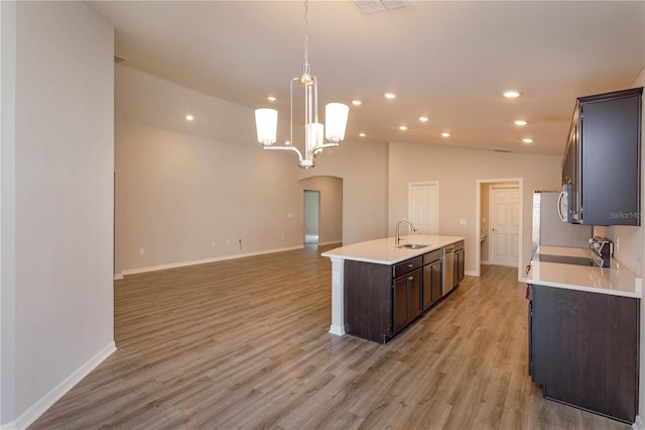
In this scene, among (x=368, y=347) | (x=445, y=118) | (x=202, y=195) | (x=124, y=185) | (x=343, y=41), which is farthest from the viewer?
(x=202, y=195)

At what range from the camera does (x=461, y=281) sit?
5953 millimetres

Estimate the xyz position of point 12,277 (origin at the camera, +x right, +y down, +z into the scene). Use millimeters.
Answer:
(-1920, 384, 2076)

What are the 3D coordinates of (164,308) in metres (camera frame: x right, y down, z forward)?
(-2.18, 1.29, 4.63)

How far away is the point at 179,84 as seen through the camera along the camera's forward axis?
451cm

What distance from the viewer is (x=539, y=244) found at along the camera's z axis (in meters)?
5.44

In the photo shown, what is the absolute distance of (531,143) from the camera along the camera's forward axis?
5.16m

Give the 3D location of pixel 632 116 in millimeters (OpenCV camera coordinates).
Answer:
(2008, -637, 2172)

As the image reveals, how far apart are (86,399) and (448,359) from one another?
3.00 metres

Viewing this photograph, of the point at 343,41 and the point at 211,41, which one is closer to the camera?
the point at 343,41

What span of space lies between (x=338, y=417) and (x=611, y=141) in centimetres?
261

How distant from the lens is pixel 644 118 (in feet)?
6.96

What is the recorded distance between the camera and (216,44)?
9.62ft

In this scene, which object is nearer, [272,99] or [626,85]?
[626,85]

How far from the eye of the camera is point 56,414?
7.42 feet

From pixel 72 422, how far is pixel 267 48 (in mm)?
3053

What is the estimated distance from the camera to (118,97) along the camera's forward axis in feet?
17.7

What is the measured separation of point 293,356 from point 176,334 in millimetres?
1434

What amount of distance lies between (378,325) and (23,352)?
286 centimetres

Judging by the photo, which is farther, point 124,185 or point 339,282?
point 124,185

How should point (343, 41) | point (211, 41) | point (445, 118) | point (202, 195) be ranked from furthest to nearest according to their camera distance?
point (202, 195) → point (445, 118) → point (211, 41) → point (343, 41)

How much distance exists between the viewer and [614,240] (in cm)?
335

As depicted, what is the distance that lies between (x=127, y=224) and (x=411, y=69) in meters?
6.47
